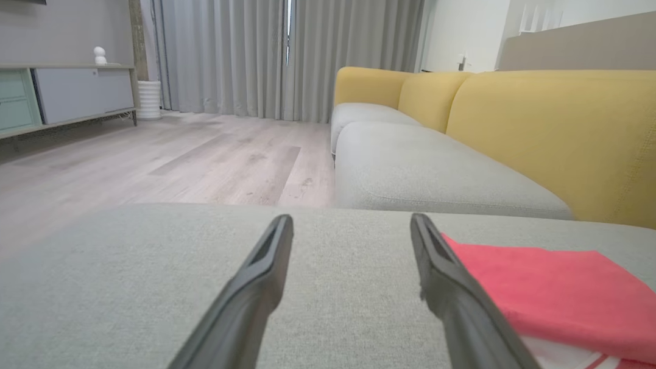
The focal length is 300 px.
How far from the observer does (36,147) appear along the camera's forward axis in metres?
1.892

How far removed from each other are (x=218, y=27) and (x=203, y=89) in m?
0.707

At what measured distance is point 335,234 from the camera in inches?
14.83

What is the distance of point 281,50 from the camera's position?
347.3cm

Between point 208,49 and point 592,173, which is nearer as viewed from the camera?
point 592,173

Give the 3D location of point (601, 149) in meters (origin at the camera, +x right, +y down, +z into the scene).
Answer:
(0.661, -0.087, 0.661)

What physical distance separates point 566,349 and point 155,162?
2.008m

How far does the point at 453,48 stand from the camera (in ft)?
7.756

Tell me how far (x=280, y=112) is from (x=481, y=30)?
7.817ft

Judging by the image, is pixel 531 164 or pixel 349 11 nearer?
pixel 531 164

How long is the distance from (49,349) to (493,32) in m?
2.239

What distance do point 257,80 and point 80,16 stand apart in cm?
162.6

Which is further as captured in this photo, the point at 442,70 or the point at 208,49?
the point at 208,49

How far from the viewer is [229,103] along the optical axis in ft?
12.006

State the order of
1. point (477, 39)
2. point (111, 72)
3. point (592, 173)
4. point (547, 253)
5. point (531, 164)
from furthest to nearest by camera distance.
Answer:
1. point (111, 72)
2. point (477, 39)
3. point (531, 164)
4. point (592, 173)
5. point (547, 253)

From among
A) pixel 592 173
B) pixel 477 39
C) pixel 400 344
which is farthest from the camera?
pixel 477 39

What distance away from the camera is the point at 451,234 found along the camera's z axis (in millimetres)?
394

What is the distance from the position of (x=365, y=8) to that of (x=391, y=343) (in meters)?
3.737

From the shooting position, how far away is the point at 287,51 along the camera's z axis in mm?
3475

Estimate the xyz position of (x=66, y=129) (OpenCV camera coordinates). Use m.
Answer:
(-2.017, -0.425, 2.385)

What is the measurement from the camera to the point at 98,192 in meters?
1.355

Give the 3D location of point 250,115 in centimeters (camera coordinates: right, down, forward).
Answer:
(-93.0, -82.6, 371.2)

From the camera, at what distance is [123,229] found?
0.384 meters
